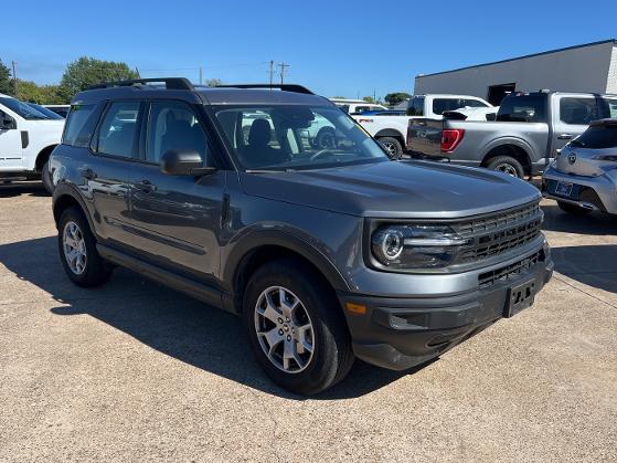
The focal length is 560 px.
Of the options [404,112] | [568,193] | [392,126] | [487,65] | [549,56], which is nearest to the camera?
[568,193]

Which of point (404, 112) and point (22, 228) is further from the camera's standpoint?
point (404, 112)

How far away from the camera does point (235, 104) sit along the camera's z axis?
395 cm

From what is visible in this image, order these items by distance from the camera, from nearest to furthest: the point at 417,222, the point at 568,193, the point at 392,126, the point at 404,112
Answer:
1. the point at 417,222
2. the point at 568,193
3. the point at 392,126
4. the point at 404,112

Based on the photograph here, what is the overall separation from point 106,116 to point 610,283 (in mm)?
5083

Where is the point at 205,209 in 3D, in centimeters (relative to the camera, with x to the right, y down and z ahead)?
(-68, -15, 366)

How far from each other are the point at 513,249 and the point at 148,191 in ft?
8.47

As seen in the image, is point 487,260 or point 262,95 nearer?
point 487,260

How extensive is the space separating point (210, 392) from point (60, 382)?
0.99 metres

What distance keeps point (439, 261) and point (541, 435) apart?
1094 millimetres

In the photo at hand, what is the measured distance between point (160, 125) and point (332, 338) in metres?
2.22

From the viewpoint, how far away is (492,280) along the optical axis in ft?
10.2

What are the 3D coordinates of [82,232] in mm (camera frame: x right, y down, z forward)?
(-2104, 10, 5153)

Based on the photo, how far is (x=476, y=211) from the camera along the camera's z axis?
3.05 meters

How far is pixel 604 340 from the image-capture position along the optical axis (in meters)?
4.23

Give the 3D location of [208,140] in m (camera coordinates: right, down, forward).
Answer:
(-0.68, -0.61, 3.77)

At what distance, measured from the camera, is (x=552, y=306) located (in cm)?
494

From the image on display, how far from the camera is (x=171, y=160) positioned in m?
3.48

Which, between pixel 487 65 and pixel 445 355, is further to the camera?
pixel 487 65

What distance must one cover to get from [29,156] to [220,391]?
9025 mm

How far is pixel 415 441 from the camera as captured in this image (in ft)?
9.67

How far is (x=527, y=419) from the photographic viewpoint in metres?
3.16

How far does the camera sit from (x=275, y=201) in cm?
326
